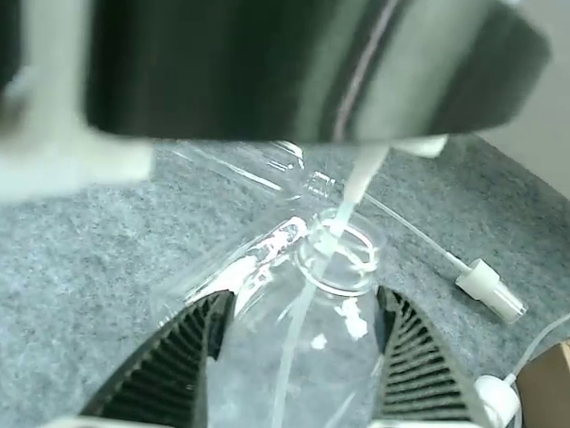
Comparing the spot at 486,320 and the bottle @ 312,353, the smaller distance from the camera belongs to the bottle @ 312,353.
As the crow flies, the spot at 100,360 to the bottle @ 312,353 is 9.6 cm.
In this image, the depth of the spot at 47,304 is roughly 19.8 cm.
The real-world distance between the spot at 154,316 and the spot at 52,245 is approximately 6.4 cm.
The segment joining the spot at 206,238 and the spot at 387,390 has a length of 17.7 cm.
